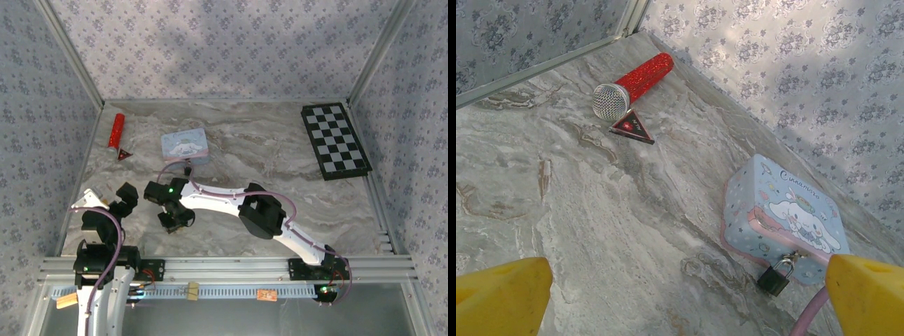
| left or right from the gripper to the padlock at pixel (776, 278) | right |
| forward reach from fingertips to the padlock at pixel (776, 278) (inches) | 7.5 |
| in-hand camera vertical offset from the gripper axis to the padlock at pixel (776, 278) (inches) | down 8.3 |
